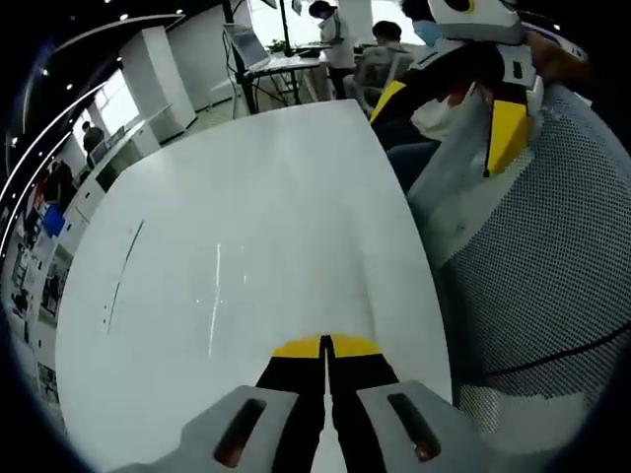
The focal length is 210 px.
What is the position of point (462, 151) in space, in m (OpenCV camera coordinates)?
(0.167, -0.100, 0.188)

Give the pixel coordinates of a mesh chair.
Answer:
(552, 286)

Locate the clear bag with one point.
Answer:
[225,292]

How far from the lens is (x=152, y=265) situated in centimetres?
29.8

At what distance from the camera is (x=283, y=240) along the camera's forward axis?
28.9cm

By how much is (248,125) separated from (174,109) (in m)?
4.16

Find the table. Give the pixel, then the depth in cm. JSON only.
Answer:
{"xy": [282, 148], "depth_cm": 44.0}

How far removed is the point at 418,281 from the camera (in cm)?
22.8

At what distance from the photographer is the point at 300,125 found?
499 millimetres

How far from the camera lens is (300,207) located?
1.055 feet

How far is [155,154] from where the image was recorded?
667 mm

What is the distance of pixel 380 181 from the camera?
0.33 m

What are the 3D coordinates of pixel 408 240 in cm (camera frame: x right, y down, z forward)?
(11.7, 0.6, 26.1)

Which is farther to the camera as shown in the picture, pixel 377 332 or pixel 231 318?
pixel 231 318

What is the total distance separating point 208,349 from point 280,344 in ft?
0.33

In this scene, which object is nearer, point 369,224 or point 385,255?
point 385,255

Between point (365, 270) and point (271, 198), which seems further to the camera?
point (271, 198)

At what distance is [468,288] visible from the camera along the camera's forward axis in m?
0.20

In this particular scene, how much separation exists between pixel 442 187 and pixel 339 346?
0.24 meters

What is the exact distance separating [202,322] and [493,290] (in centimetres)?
35.3
